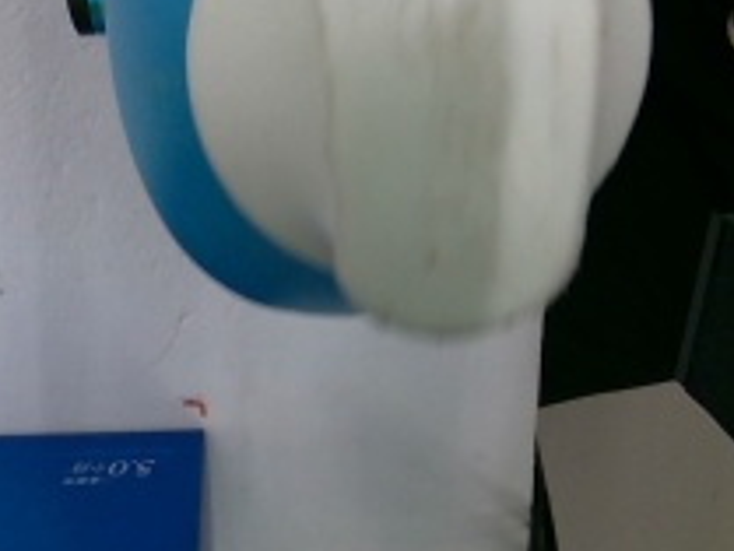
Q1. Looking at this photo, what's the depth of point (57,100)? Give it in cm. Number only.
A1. 27.0

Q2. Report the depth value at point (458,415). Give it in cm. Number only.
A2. 34.2

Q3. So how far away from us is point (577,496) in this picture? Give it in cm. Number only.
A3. 118.1

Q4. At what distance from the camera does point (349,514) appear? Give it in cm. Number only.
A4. 34.8

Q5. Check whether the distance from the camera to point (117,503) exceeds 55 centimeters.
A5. No.

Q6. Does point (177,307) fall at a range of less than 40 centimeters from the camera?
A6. Yes.

